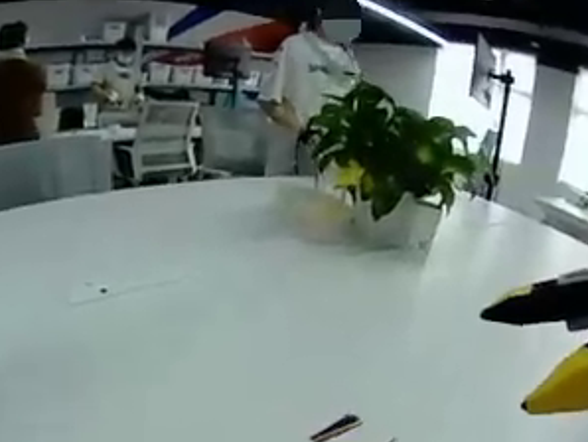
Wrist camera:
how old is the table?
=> can't tell from the photo
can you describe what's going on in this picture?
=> it's an office-like room seen from over a big white table, with a leafy potted plant on it and black and yellow gripper tips at the right edge. a person in a light t-shirt stands behind the plant, and there are other people, chairs and shelves further back. bright windows are on the right.
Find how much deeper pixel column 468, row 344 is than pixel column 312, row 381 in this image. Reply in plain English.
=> Looks like 121 mm.
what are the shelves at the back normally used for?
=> they're used for storing and organizing things.
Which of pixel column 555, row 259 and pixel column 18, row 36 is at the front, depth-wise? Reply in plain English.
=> Pixel column 555, row 259, by the look of it.
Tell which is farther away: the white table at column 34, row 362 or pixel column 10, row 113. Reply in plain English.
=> It's pixel column 10, row 113.
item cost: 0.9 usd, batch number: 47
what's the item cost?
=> 0.9 usd
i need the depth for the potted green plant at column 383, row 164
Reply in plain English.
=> Around 785 mm.
